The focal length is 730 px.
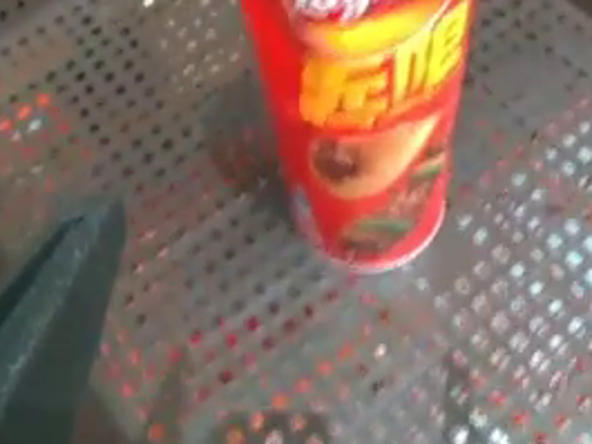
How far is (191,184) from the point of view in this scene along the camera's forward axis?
36.5 cm

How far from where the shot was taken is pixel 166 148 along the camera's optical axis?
0.375m

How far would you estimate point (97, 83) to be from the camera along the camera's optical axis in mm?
398

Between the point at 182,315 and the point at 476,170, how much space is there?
0.156 metres

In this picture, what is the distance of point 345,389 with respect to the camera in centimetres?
30.9

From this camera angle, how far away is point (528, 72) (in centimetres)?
37.1

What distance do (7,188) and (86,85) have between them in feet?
0.226

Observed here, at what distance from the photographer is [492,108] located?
366mm

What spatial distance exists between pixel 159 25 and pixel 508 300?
0.788 ft

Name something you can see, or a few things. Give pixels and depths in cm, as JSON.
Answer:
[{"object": "grey-brown perforated plastic basket", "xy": [586, 391], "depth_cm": 29.5}]

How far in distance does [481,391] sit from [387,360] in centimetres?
4.2

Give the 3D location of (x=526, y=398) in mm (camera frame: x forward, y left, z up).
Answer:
(297, -97, -74)

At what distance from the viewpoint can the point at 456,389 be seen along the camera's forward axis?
0.303 metres

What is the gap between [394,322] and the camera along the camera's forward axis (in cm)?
32.1

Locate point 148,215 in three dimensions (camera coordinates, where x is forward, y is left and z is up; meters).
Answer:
(0.357, 0.069, 0.003)
